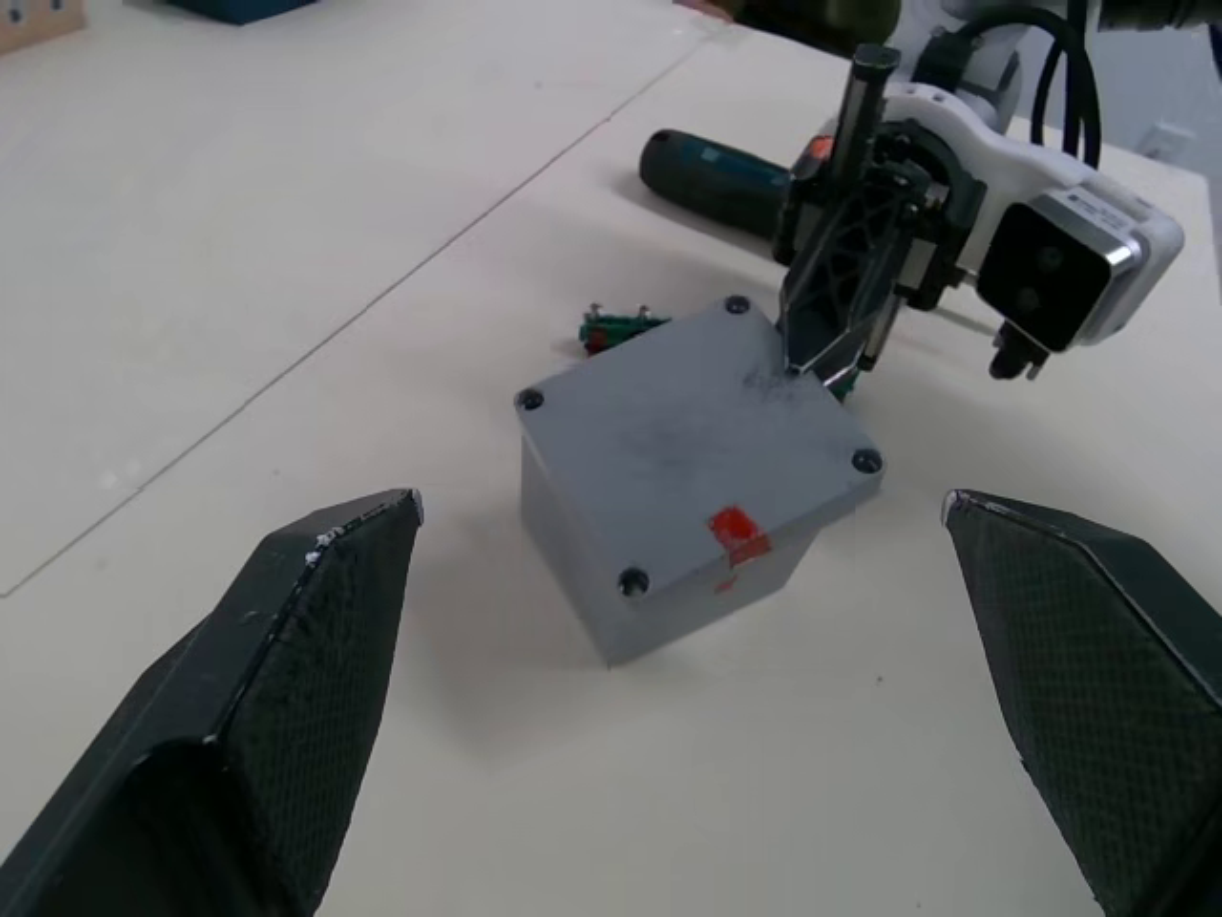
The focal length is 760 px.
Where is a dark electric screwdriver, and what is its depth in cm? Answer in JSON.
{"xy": [716, 176], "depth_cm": 40.7}
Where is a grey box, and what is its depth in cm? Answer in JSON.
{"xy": [728, 575], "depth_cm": 20.5}
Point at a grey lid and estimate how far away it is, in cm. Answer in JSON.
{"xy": [692, 411], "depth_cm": 21.8}
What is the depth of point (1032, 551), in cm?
8.1
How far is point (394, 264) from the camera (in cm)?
36.4
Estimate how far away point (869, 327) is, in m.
0.23
